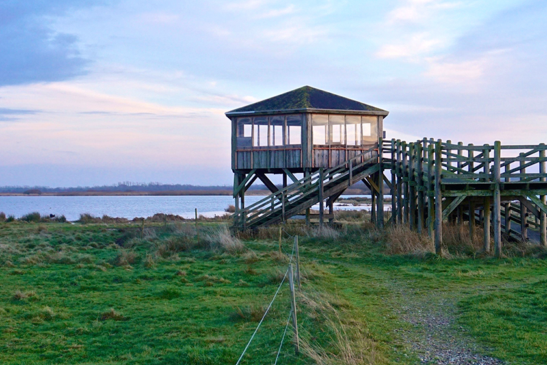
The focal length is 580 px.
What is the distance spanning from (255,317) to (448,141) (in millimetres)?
11252

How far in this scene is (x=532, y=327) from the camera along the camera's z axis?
31.7ft

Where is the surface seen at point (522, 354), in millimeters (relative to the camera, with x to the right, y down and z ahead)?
(3668, 2543, 8228)

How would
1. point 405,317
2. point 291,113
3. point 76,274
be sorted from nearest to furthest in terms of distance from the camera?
point 405,317 → point 76,274 → point 291,113

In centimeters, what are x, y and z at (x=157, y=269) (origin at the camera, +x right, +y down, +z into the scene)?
(-356, 271, 1815)

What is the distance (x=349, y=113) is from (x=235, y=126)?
18.1ft

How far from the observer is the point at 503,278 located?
14.7m

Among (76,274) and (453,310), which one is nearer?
(453,310)

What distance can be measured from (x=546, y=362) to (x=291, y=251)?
42.1ft

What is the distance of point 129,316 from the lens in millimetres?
11960

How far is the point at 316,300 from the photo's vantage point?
36.9 feet

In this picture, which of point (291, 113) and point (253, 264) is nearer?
point (253, 264)

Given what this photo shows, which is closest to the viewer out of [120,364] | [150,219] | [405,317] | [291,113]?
[120,364]

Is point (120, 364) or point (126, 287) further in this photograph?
point (126, 287)

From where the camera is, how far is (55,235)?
31.9 metres

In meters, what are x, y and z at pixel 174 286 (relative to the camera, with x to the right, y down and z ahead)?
(-2.52, 2.67, 15.02)

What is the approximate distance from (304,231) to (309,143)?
4.11m

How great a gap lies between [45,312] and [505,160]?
1391cm

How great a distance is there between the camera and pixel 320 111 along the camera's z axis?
26594 mm

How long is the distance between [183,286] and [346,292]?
436cm

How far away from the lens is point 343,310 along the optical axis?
34.9 feet

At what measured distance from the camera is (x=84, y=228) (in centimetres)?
3556

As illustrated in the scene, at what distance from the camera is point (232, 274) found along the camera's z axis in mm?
16470
